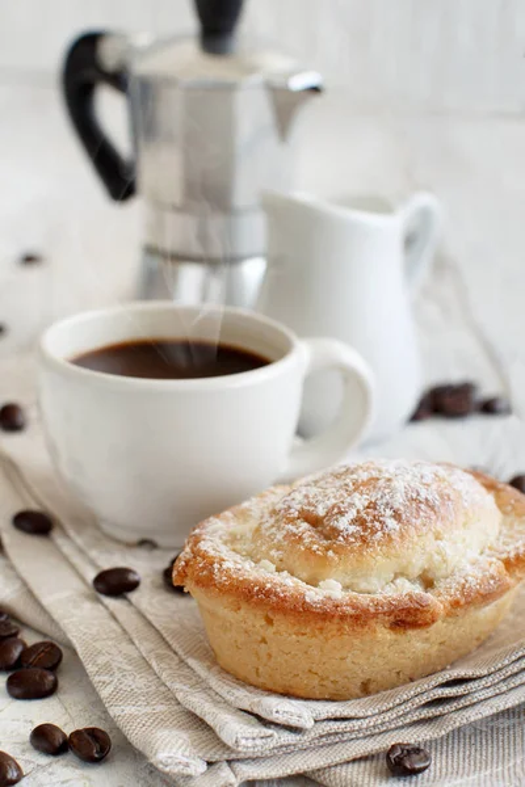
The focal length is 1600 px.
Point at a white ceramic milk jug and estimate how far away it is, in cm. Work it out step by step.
Position in the image: (352, 291)
Edge pixels: (334, 202), (378, 438)
Size in the image = √((378 − 334)² + (438 − 202)²) = 240 px
Physical size ≈ 7.2 cm
Distance = focal length × physical size ÷ size in the image = 1600 × 7.2 ÷ 240 = 48.0 cm
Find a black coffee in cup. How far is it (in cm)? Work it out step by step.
Position in the image: (171, 360)
Edge pixels: (71, 360), (268, 360)
Size in the image = 268 − 71 = 197 px
Physical size ≈ 5.4 cm
Distance = focal length × physical size ÷ size in the image = 1600 × 5.4 ÷ 197 = 43.9 cm
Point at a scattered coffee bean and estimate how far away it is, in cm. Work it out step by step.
Position in the image: (32, 684)
Edge pixels: (5, 685), (57, 681)
Size in the image = √((57 − 5)² + (685 − 681)²) = 52 px
Physical size ≈ 1.2 cm
Distance = focal length × physical size ÷ size in the image = 1600 × 1.2 ÷ 52 = 36.9 cm
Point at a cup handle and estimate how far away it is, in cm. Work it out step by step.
Position in the image: (347, 413)
Edge pixels: (319, 468), (349, 346)
Size in the image = √((349 − 319)² + (468 − 346)²) = 126 px
Physical size ≈ 3.5 cm
Distance = focal length × physical size ÷ size in the image = 1600 × 3.5 ÷ 126 = 44.4 cm
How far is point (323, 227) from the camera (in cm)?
47.0
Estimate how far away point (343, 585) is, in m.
0.362
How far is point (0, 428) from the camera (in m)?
0.495
